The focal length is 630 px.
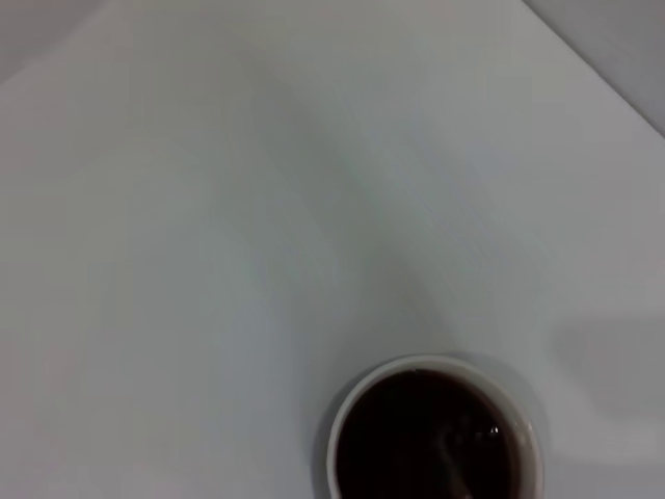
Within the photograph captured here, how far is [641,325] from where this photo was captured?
332 mm

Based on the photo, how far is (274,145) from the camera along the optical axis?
361 mm

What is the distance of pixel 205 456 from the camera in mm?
301

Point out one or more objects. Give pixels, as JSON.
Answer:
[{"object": "cup", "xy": [416, 363]}]

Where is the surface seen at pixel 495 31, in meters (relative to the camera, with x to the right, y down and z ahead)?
(0.096, -0.136, 0.393)

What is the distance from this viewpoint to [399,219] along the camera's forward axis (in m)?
0.347

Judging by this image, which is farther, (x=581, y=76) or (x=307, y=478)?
(x=581, y=76)

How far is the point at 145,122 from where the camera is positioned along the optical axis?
1.193 feet

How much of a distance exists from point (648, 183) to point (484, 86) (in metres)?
0.108

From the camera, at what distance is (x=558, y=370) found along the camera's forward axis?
32.2 centimetres

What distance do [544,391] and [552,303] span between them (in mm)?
47

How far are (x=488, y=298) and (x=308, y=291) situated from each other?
0.096 m

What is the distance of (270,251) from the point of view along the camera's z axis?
0.338 m

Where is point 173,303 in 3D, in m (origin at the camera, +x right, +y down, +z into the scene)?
(-0.086, 0.027, 0.327)

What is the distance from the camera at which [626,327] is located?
0.331 meters

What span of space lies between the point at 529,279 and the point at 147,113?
23.4 cm
